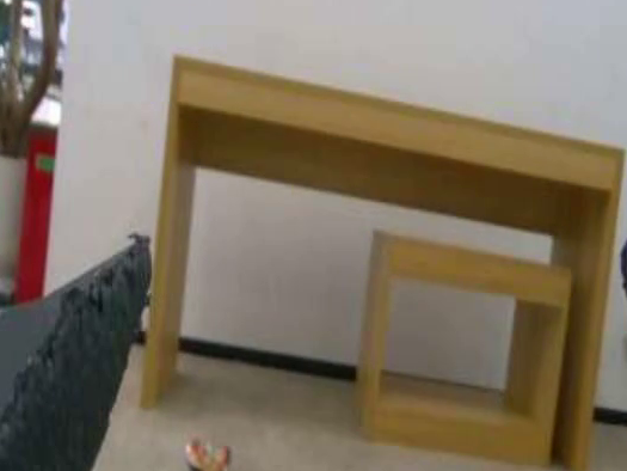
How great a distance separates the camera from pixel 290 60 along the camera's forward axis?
7.300ft

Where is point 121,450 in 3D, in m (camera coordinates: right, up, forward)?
(-0.447, -0.376, 1.350)

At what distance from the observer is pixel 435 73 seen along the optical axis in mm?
2249

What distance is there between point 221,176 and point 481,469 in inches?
48.91

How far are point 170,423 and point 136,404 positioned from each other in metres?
0.14

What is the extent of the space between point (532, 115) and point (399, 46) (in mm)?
568

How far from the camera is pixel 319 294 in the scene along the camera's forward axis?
224.1 centimetres

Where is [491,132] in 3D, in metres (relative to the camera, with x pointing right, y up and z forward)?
(0.518, 0.225, 1.658)

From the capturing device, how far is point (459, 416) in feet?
5.54

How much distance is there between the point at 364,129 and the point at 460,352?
92.8 cm

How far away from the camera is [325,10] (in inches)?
87.64

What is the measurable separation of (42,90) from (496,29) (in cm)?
184.7

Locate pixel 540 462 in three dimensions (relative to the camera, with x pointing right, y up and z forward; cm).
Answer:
(68.4, -51.2, 168.0)

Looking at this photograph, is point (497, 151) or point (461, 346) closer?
point (497, 151)

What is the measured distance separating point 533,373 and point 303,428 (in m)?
0.74

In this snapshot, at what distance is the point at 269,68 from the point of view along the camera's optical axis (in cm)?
222.0

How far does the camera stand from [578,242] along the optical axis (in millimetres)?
1794

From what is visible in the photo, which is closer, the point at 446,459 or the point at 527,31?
the point at 446,459

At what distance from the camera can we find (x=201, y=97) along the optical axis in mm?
1628

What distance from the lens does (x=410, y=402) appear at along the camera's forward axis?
174.4 cm
